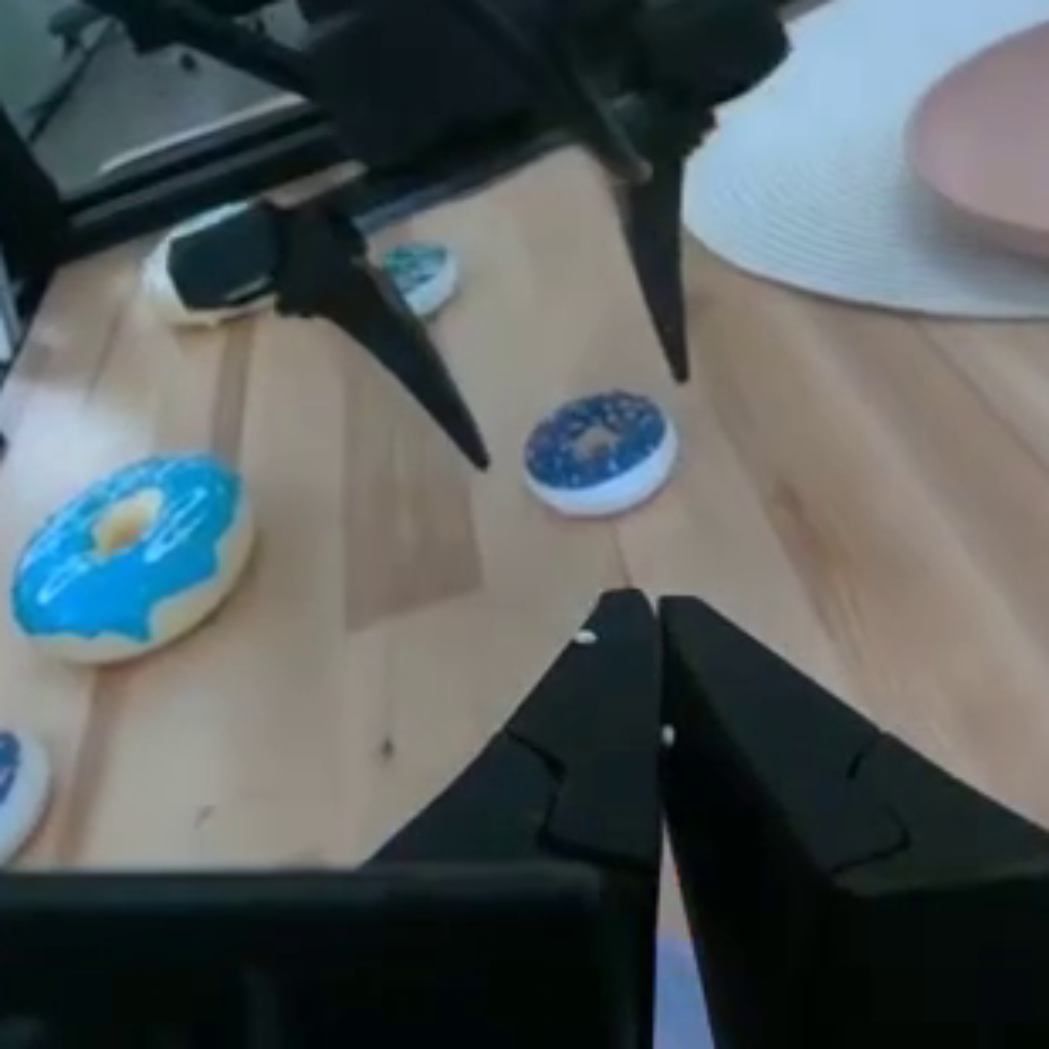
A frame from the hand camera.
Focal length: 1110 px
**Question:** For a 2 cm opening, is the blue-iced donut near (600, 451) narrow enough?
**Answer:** no

